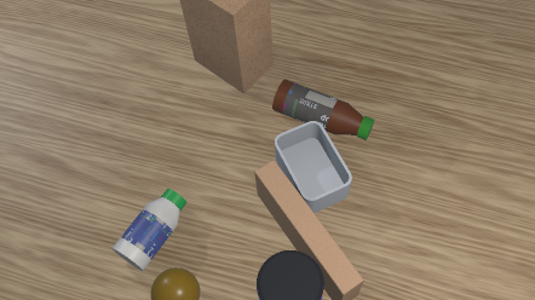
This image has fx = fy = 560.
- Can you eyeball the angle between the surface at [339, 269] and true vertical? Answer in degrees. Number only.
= 90
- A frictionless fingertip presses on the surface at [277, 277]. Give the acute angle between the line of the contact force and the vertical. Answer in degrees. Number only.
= 0
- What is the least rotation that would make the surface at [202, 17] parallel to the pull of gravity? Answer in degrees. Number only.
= 0
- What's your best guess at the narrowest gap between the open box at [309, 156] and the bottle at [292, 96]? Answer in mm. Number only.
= 5
